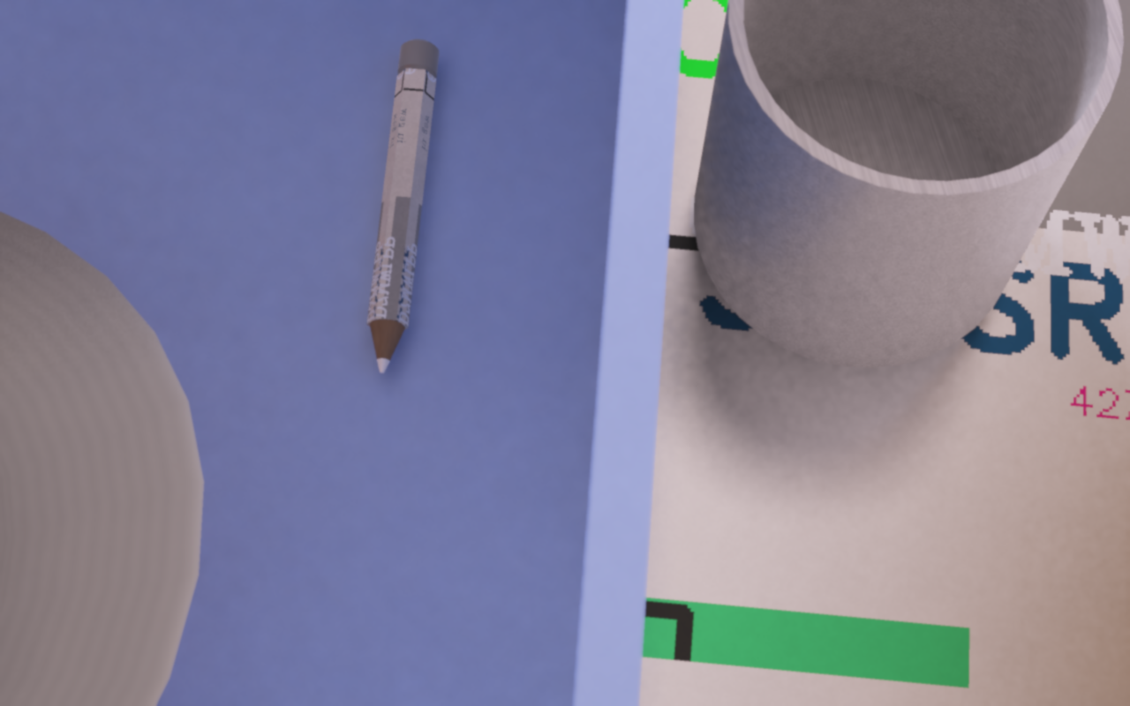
How far is the pencil near (x=403, y=197) from where the picture was taken?
0.459 metres.
Can you tell if the surface at (x=33, y=78) is more than 0.24 metres away from the camera?
Yes.
How far away from the viewer does the surface at (x=368, y=39) sit?
0.487 metres.
Need to know if the surface at (x=912, y=461) is further from the camera than the surface at (x=1041, y=172).
Yes.
How far do you reckon the surface at (x=912, y=461) is from the pencil near (x=403, y=197)?
0.137 metres.
Need depth of the surface at (x=532, y=138) from the camera.
0.476 metres.
Camera-to-surface at (x=983, y=11) range?
0.439 metres.
